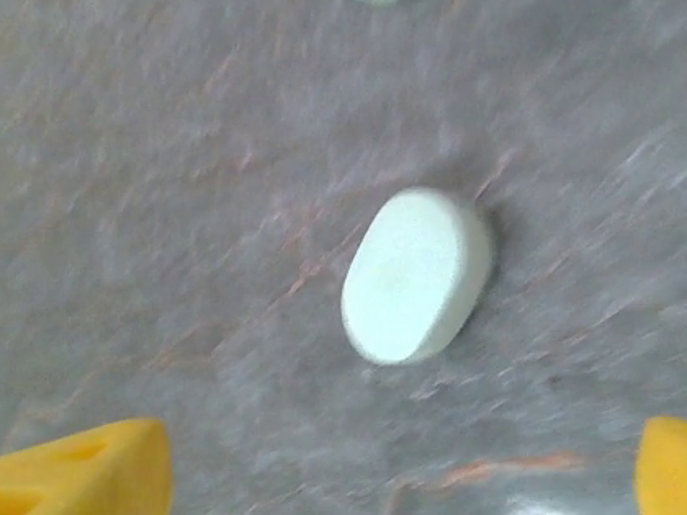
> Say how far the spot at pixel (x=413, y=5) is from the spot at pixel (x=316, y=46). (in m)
about 0.055 m
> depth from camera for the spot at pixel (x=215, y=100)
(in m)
about 0.328 m
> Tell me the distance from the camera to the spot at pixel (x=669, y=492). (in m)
about 0.082 m
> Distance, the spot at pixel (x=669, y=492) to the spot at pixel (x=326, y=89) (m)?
about 0.218 m
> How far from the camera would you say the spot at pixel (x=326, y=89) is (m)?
about 0.268 m
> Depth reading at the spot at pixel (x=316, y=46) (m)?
about 0.273 m
